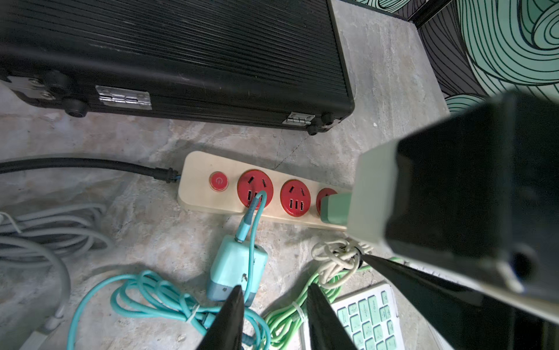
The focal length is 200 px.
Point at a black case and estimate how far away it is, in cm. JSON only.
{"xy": [224, 61], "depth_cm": 16.7}
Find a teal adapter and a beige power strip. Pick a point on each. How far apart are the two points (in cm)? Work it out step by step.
Teal adapter: pixel (230, 274), depth ≈ 16.2 cm
Beige power strip: pixel (198, 197), depth ≈ 16.6 cm
Difference in the image plane ≈ 6.5 cm
Depth difference = 16.6 - 16.2 = 0.4 cm
Distance = sqrt(difference in the image plane^2 + depth difference^2) = sqrt(6.5^2 + 0.4^2) = 6.5 cm
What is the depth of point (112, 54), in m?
0.130
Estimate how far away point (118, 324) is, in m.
0.148
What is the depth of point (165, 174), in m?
0.172
